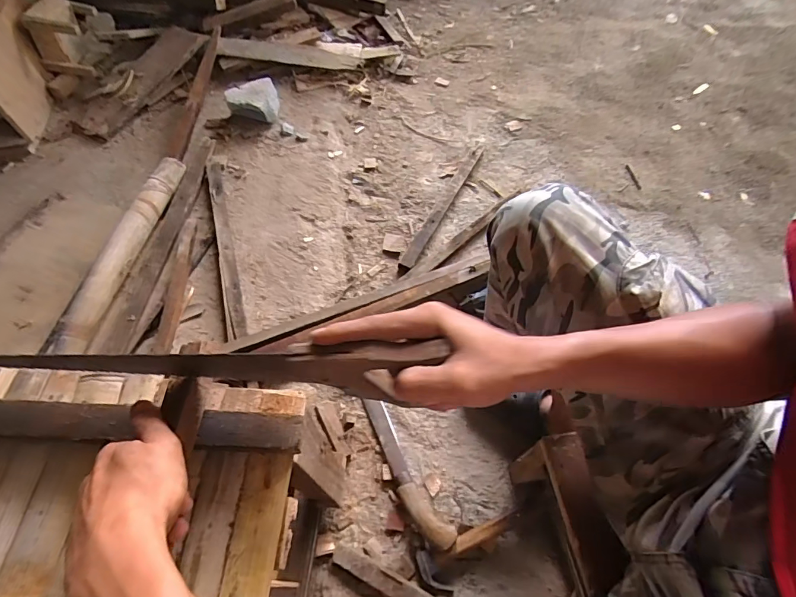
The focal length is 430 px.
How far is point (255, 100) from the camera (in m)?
1.123
